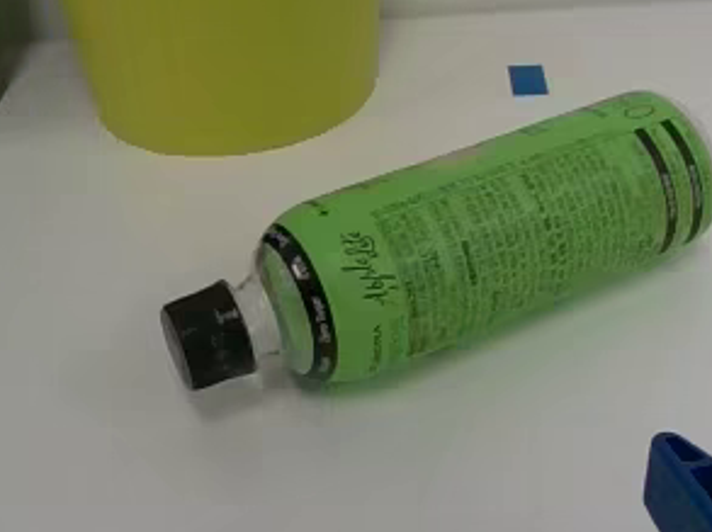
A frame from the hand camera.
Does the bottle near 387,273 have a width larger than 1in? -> Yes
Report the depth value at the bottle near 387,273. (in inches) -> 11.9in
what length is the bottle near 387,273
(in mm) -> 205mm
